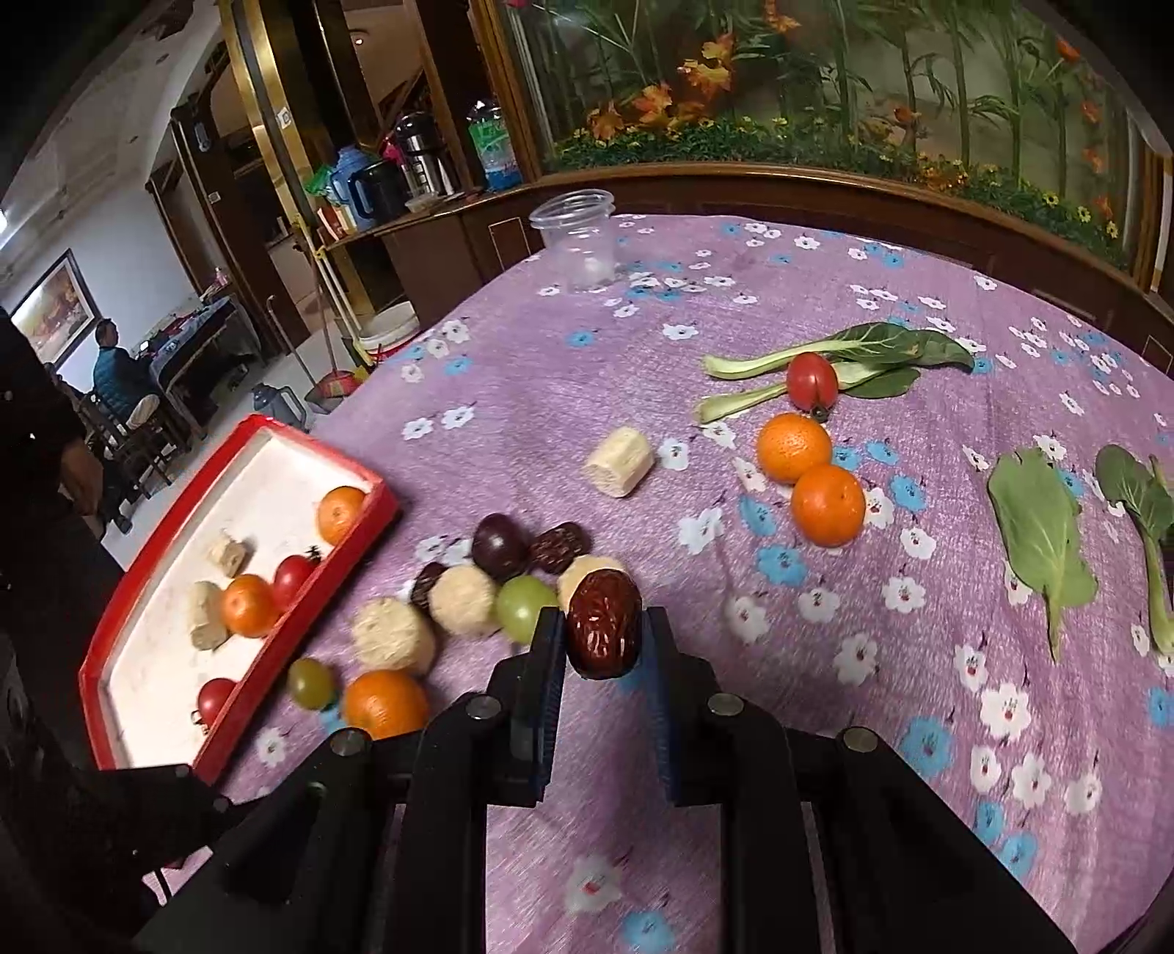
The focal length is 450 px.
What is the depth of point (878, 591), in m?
0.159
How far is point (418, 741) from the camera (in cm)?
6.8
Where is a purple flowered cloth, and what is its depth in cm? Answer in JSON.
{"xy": [910, 630], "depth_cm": 14.5}
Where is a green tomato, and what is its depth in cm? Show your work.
Position in the image: (523, 597)
Edges: (504, 630), (540, 580)
Span in pixels = √((540 - 504)² + (630 - 580)²) = 62 px
Actual span ≈ 2.4 cm
Depth = focal length · actual span / span in pixels = 450 · 2.4 / 62 = 17.4 cm
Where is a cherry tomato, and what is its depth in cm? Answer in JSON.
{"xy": [813, 385], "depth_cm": 21.6}
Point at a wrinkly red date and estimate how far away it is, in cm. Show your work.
Position in the image: (605, 604)
Edges: (567, 623), (641, 625)
Span in pixels = √((641 - 567)² + (625 - 623)²) = 74 px
Actual span ≈ 1.9 cm
Depth = focal length · actual span / span in pixels = 450 · 1.9 / 74 = 11.6 cm
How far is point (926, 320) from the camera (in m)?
0.278
